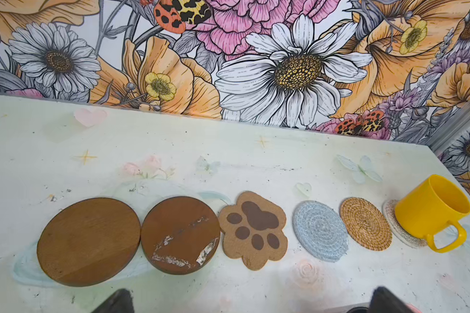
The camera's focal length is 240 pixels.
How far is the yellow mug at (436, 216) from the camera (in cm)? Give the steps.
Actual span ~ 11.6 cm
Edge pixels: (414, 236), (464, 194)
Apparent span = sqrt((464 - 414)**2 + (236 - 194)**2) = 65 px
Distance = focal length * actual span / apparent span = 240 * 11.6 / 65 = 42.8 cm
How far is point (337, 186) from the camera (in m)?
0.522
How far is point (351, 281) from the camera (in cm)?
38.8
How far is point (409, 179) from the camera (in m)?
0.620
